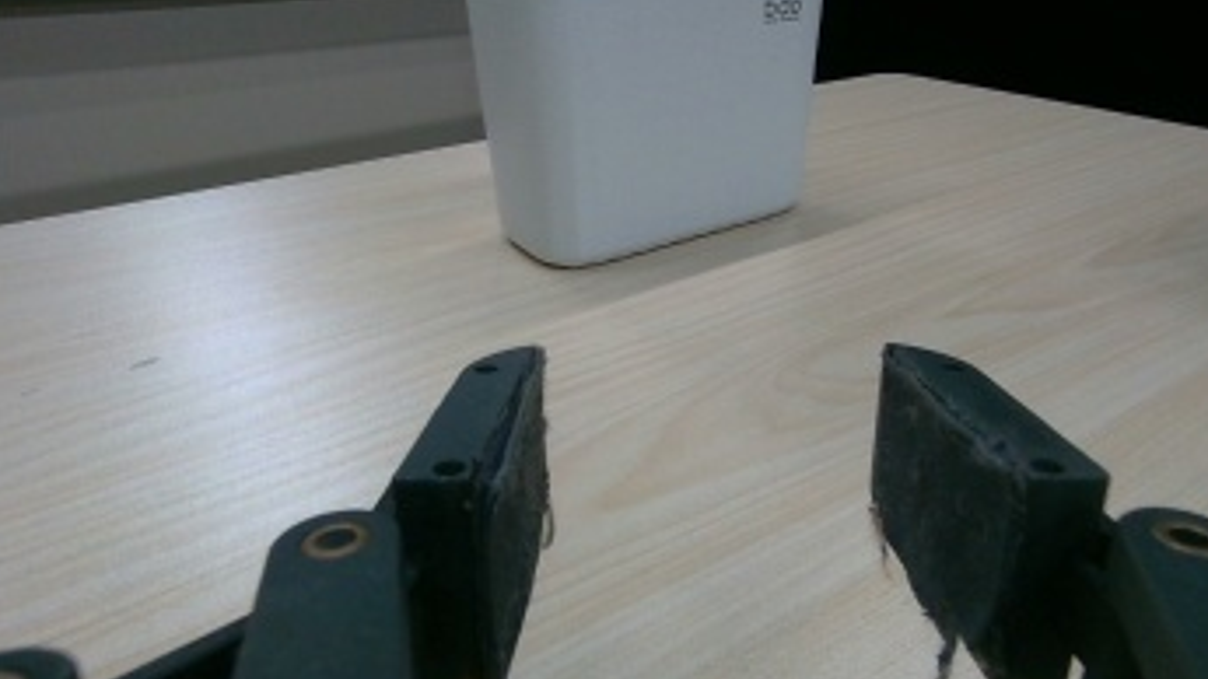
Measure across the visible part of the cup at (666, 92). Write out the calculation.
True size ≈ 14.6 cm
Edge pixels: (483, 123), (815, 68)
Apparent size = √((815 - 483)² + (123 - 68)²) = 337 px
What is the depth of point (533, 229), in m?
0.314
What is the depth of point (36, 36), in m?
1.220
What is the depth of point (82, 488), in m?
0.201
